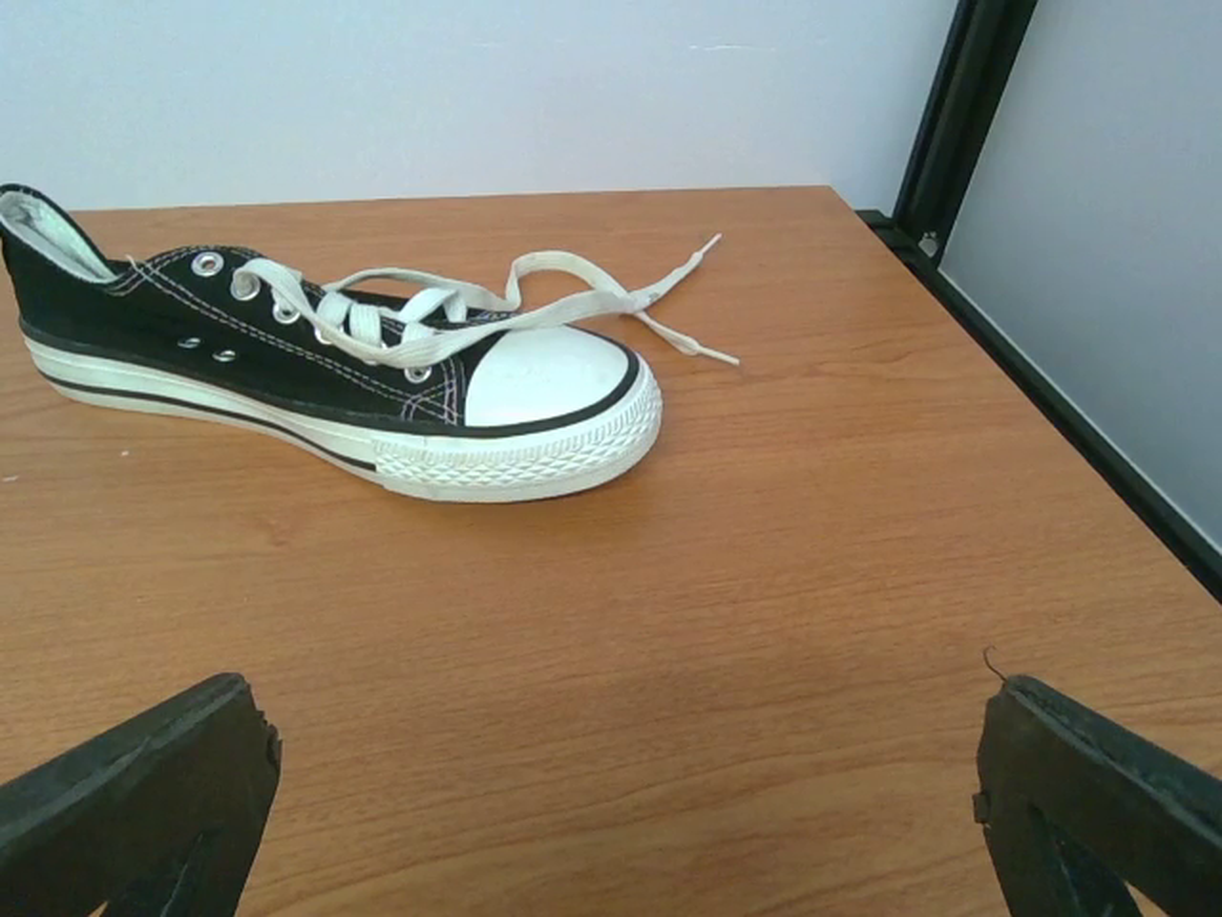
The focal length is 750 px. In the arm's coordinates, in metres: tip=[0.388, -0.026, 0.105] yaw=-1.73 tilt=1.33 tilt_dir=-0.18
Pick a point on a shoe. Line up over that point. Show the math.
Shoe: at (443, 392)
Spot straight below the gripper: below the picture
Error right in the picture ≈ -0.054 m
Error up in the picture ≈ 0.143 m
Picture right, in the arm's axes = (cos(yaw), sin(yaw)) = (cos(-1.73), sin(-1.73)) = (-0.159, -0.987)
Picture up, in the arm's axes = (-sin(yaw), cos(yaw)) = (0.987, -0.159)
Move = error right × picture right + error up × picture up = -0.054 × (-0.159, -0.987) + 0.143 × (0.987, -0.159) = (0.150, 0.031) m
New position = tip + move = (0.388, -0.026) + (0.150, 0.031) = (0.538, 0.005) m
Length of the move = √(0.150² + 0.031²) = 0.153 m
Lined up before the move (within 0.02 m)? 0.153 ≥ 0.02, so no
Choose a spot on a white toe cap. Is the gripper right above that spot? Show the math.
White toe cap: at (541, 373)
Spot straight below the gripper: below the picture
Error right in the picture ≈ -0.024 m
Error up in the picture ≈ 0.152 m
Picture right, in the arm's axes = (cos(yaw), sin(yaw)) = (cos(-1.73), sin(-1.73)) = (-0.159, -0.987)
Picture up, in the arm's axes = (-sin(yaw), cos(yaw)) = (0.987, -0.159)
Move = error right × picture right + error up × picture up = -0.024 × (-0.159, -0.987) + 0.152 × (0.987, -0.159) = (0.154, 0.000) m
New position = tip + move = (0.388, -0.026) + (0.154, 0.000) = (0.542, -0.026) m
Length of the move = √(0.154² + 0.000²) = 0.154 m
Lined up (within 0.02 m)? 0.154 ≥ 0.02, so no
